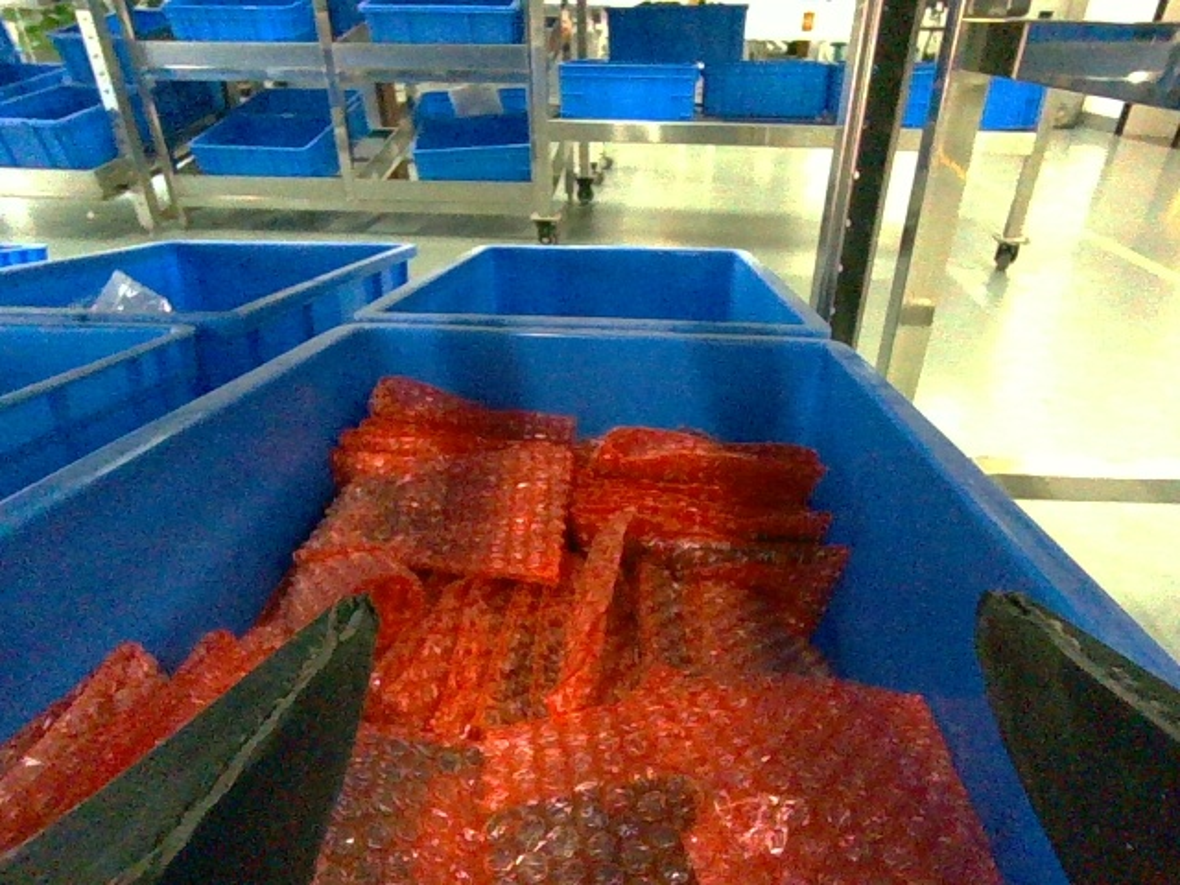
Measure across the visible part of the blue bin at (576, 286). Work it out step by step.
Real size ~ 34.5 cm
Opposite edges: (415, 281), (792, 294)
Size in the image = sqrt((792 - 415)**2 + (294 - 281)**2) = 377 px
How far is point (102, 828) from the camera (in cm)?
6.1
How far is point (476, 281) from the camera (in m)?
0.86
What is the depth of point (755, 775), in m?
0.22
